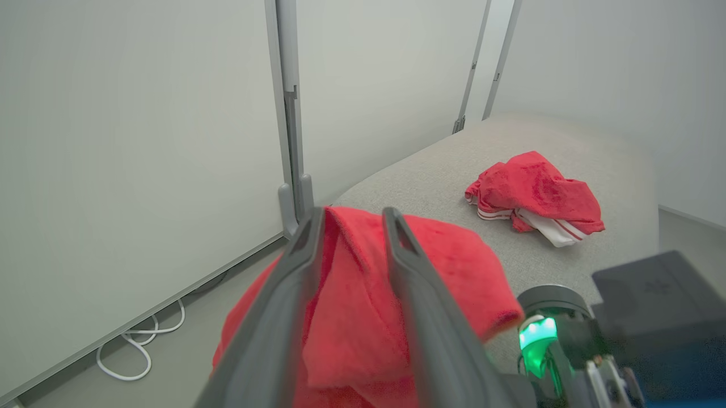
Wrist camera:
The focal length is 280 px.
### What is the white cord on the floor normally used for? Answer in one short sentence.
A cord like that is normally used to carry power or data to a device.

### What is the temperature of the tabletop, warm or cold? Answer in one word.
Unknown

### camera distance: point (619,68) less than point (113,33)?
nope

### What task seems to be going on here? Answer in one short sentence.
A robot gripper seems to be handling red cloth items, perhaps to fold or sort them.

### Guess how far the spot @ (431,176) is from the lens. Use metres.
0.611 m

